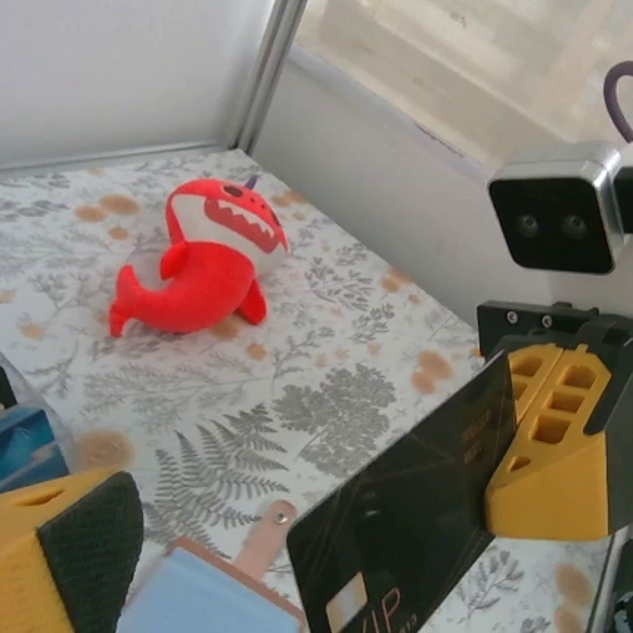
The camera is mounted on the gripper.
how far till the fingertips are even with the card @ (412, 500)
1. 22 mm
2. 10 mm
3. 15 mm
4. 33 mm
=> 4
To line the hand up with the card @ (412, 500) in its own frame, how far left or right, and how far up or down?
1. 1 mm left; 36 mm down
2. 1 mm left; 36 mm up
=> 1
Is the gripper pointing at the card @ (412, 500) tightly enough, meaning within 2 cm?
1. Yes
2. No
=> 2
